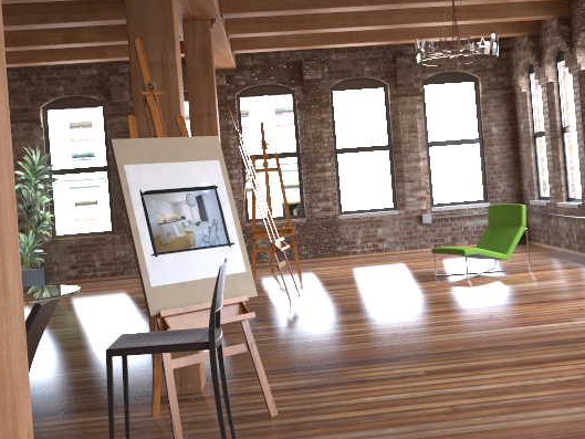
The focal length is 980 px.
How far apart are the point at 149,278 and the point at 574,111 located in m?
9.22

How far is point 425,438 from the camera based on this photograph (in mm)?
4684

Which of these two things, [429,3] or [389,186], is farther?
[389,186]

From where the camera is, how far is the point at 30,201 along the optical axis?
1451 cm

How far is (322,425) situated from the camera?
203 inches

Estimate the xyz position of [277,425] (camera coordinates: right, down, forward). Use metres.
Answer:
(-0.07, 1.08, 5.25)

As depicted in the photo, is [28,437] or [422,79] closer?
[28,437]

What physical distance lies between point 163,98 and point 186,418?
1.96m

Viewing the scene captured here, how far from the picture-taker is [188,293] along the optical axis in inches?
208

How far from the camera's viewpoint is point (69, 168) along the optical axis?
1556cm

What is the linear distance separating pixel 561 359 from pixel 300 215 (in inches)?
380

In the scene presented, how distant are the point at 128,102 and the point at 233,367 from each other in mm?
8982

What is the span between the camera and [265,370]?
6784 mm

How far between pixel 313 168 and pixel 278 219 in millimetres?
984

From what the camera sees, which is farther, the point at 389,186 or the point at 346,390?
the point at 389,186

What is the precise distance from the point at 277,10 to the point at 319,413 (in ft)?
20.1

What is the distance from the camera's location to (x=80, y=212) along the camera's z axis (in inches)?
613

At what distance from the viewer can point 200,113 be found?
10.6 meters

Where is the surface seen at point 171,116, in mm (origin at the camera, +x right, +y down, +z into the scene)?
(-745, -644, 6199)

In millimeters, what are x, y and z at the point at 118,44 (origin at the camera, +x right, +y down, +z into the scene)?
(-2329, -2365, 13448)

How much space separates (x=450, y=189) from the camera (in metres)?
15.7

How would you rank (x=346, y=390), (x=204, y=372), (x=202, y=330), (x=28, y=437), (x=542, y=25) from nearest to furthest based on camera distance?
(x=28, y=437) < (x=202, y=330) < (x=346, y=390) < (x=204, y=372) < (x=542, y=25)

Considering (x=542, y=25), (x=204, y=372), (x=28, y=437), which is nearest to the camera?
(x=28, y=437)
